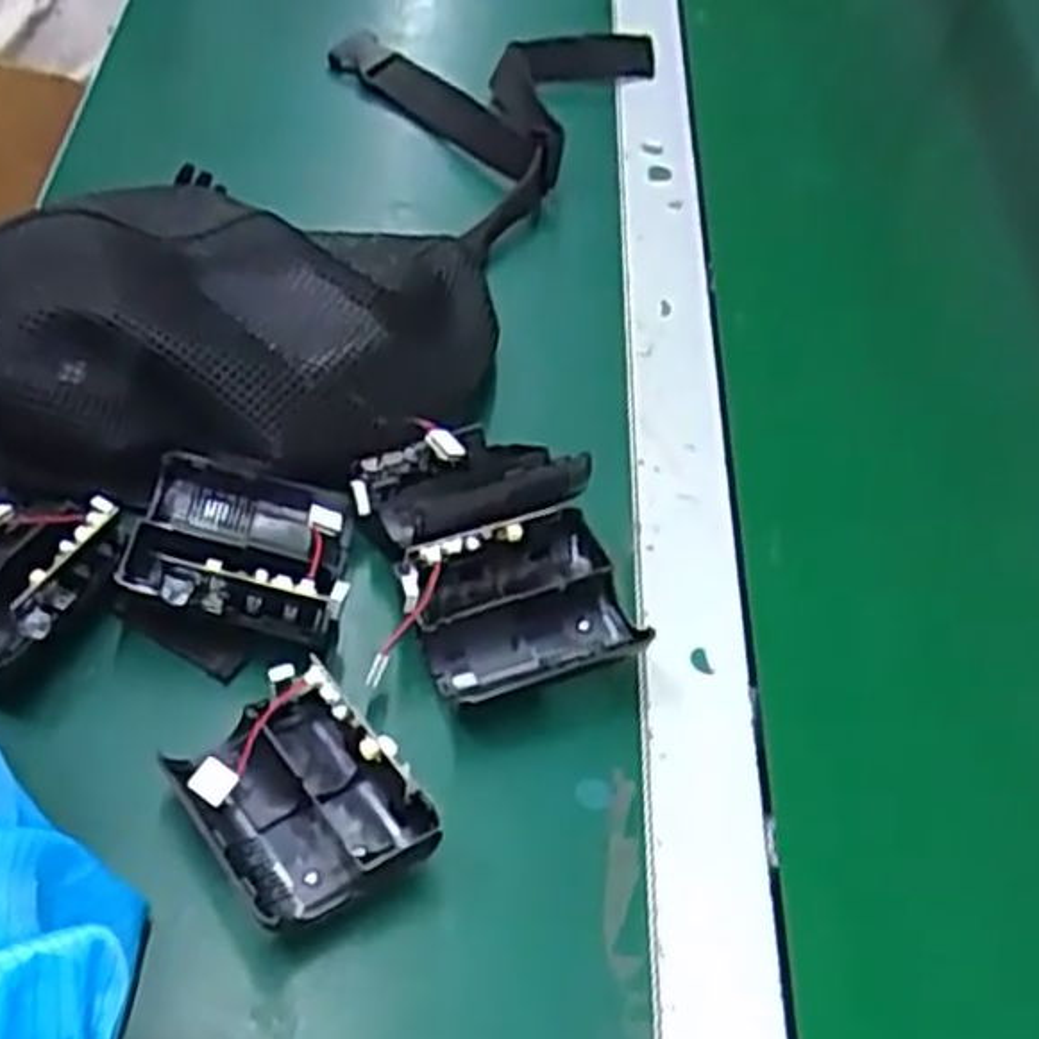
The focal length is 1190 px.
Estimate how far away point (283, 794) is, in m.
0.378
